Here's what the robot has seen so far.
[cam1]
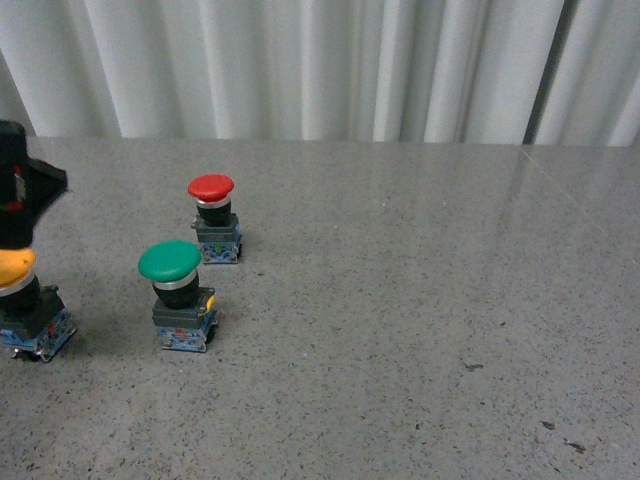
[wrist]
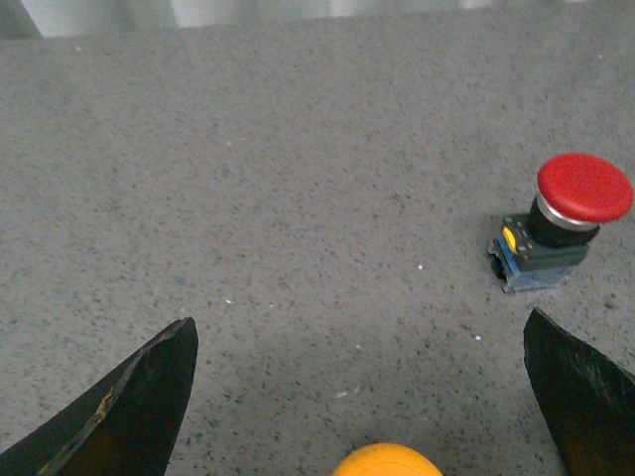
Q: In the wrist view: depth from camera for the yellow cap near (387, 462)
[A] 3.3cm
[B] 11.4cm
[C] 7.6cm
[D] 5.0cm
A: [B]
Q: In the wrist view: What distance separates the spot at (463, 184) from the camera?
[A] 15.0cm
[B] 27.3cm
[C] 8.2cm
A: [B]
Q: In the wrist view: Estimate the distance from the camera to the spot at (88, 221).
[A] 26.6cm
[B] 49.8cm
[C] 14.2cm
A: [A]
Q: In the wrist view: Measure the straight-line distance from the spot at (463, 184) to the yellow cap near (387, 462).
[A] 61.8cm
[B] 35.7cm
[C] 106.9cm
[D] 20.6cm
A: [D]
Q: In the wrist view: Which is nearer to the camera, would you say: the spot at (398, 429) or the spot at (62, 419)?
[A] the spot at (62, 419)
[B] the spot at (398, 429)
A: [A]
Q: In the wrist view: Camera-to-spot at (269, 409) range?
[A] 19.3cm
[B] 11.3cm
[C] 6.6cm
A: [A]
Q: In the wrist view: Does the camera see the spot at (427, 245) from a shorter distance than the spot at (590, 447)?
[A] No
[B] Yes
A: [A]
